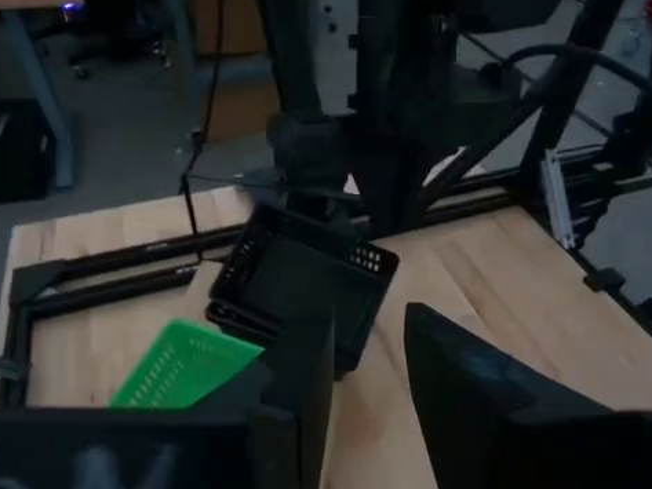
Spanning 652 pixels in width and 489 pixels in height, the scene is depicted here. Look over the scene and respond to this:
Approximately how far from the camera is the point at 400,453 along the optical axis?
443 mm

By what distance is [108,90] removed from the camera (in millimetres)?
2719

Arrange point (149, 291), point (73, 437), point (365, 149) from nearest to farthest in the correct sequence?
1. point (73, 437)
2. point (365, 149)
3. point (149, 291)

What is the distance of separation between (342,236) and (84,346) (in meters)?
0.32

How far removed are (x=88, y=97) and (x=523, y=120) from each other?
8.981ft

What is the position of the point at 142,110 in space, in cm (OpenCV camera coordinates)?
(-104.3, -76.3, 256.4)

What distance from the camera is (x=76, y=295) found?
543 millimetres

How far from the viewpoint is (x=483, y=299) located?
0.59m

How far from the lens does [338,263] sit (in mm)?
481

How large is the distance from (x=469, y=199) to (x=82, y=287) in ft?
1.90

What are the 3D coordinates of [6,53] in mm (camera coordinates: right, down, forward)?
(-2060, -1237, 2904)

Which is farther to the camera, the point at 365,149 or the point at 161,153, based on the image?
the point at 161,153

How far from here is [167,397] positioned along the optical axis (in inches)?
16.36

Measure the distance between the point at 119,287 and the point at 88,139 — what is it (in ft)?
6.92

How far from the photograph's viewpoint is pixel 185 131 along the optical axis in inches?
95.58

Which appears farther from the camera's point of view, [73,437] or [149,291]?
[149,291]

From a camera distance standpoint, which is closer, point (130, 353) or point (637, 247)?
point (130, 353)

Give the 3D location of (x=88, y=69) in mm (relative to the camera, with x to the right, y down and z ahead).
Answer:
(-1527, -1130, 2899)

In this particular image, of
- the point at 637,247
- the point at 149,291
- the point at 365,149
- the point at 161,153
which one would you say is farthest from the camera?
the point at 161,153

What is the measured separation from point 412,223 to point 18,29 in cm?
195.8

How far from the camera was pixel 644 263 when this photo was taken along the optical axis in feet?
6.17

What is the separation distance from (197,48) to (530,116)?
191.2 cm

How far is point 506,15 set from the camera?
0.22 meters
